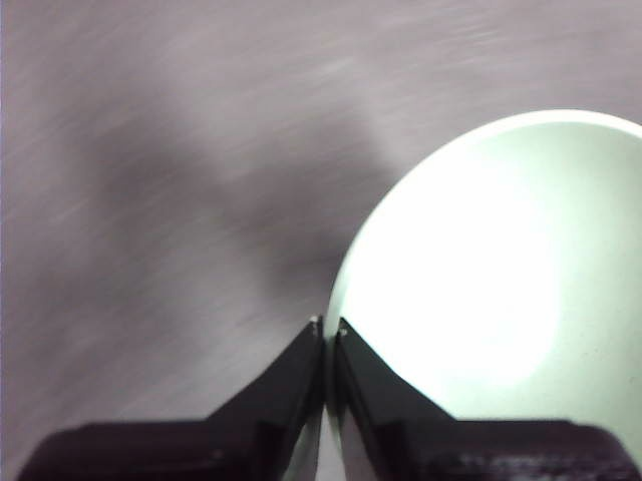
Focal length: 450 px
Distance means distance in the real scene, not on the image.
Judging from the image, how far is point (380, 142) from point (132, 189)? Straight line: 194mm.
How far away does point (14, 246) sit from the point where this was shot? That's 288mm.
When you look at this photo, can you tell me which of the two, point (108, 371) or point (586, 401), is positioned farther away from the camera that took it? Point (108, 371).
Identify whichever of point (45, 221) and point (531, 141) lies farther from the camera. Point (45, 221) is further away.
Give me the range from the camera to point (132, 189). Maybe 315mm.
how far away is point (586, 401) from point (531, 141) Best guess: 103mm.
Compute the depth of point (380, 142) in camera coordinates. Looks like 378mm.
